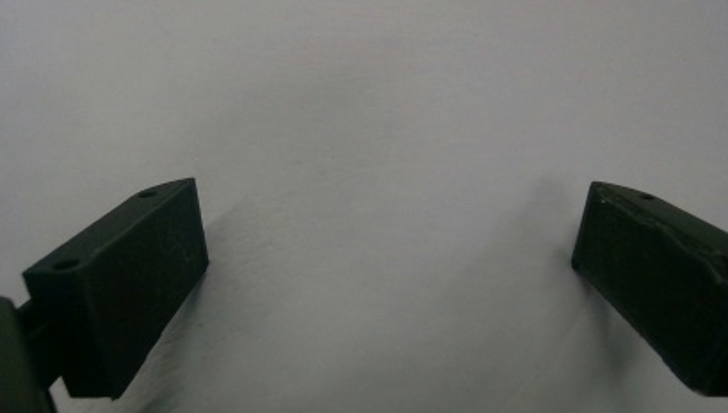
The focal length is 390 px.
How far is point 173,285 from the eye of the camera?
2.99 inches

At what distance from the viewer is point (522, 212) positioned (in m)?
0.106

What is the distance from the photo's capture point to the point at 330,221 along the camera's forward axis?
0.103 m

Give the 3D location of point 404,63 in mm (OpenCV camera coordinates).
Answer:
(13, -47, 126)

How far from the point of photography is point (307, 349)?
0.091 m

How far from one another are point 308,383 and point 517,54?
11.9 cm

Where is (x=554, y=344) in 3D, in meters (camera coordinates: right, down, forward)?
(0.046, 0.033, 0.093)

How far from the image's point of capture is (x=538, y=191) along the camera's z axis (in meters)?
0.109

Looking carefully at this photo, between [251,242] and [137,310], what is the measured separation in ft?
0.120

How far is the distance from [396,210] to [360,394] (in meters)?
0.046

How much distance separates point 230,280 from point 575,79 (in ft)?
0.401

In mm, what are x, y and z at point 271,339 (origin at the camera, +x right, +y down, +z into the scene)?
(-22, 31, 91)

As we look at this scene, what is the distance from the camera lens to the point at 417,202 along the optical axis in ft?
0.350

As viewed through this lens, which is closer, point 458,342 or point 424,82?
point 458,342

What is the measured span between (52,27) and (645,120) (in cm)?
19.5

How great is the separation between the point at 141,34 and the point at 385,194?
9.8 cm

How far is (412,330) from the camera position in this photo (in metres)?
0.093

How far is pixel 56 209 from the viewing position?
10.3 centimetres

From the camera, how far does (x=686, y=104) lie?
12.3 centimetres

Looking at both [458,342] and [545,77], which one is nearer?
[458,342]
